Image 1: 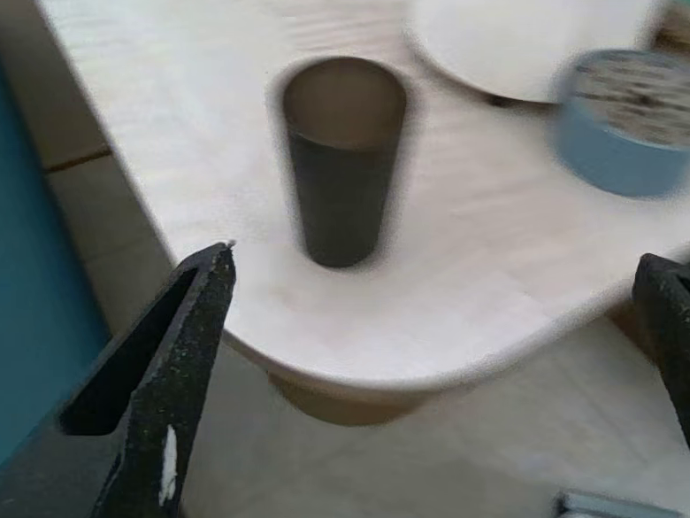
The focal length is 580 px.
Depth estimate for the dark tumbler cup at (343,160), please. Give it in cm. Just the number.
30.7
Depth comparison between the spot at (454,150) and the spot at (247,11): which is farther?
spot at (247,11)
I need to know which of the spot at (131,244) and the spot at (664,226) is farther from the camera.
spot at (131,244)
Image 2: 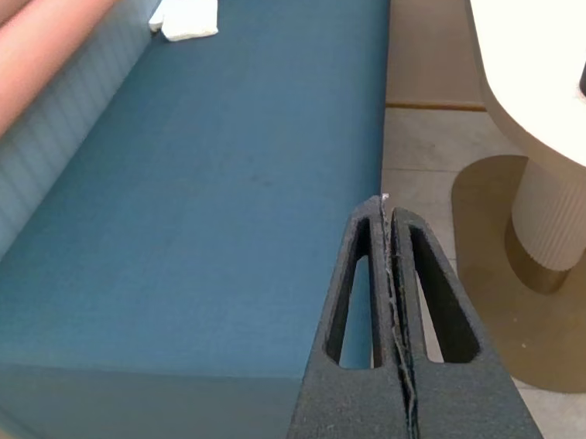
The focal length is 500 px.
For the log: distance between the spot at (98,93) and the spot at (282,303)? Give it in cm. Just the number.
59.9
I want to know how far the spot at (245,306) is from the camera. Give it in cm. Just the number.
63.7
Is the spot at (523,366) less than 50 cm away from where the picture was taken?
no
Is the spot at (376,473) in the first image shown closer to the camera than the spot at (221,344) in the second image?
no
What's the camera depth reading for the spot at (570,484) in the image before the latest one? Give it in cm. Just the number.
96.3
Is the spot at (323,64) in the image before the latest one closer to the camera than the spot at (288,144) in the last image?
yes
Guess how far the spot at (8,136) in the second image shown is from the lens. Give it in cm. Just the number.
77.4
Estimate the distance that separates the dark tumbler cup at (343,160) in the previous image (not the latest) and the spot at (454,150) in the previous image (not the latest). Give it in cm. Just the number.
20.1
